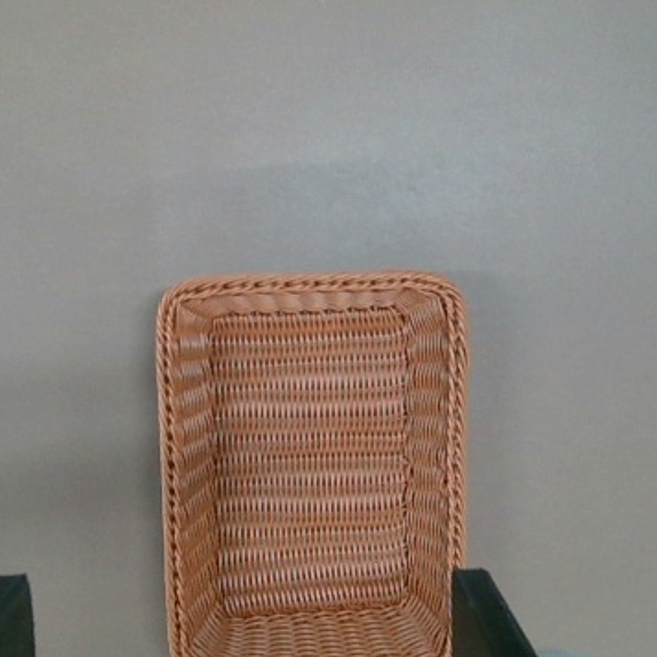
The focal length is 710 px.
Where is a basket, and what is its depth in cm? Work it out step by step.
Location: (311, 391)
Edge pixels: (164, 484), (462, 475)
Size in pixels = √((462 − 164)² + (484 − 475)²) = 298 px
True size ≈ 23.9 cm
Distance = focal length × true size ÷ size in pixels = 710 × 23.9 ÷ 298 = 56.9 cm
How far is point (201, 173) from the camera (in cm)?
60.5
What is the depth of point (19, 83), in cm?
59.7
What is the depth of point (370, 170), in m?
0.604
